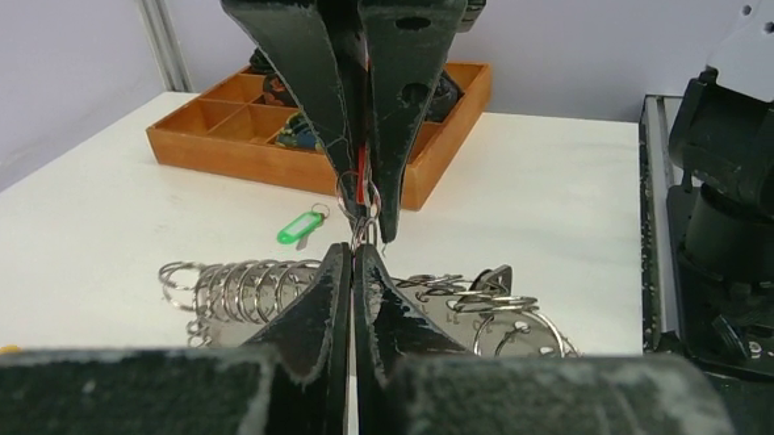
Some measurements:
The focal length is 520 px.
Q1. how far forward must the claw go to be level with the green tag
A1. About 21.0 cm.

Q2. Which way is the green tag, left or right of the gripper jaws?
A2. Left.

